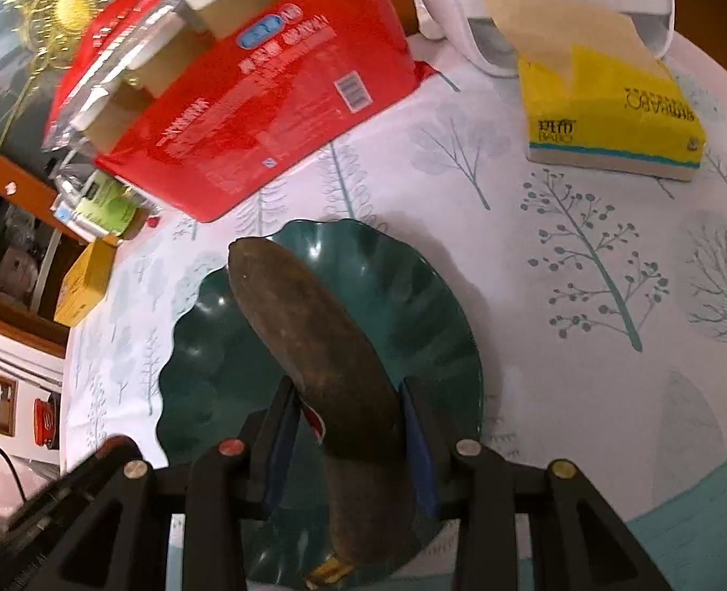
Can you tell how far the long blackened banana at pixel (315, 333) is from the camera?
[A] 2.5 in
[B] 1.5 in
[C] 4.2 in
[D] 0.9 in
C

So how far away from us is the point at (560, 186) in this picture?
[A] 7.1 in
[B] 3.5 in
A

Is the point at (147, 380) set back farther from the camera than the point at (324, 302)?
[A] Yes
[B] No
A

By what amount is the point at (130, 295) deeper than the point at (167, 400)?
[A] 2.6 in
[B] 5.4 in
B

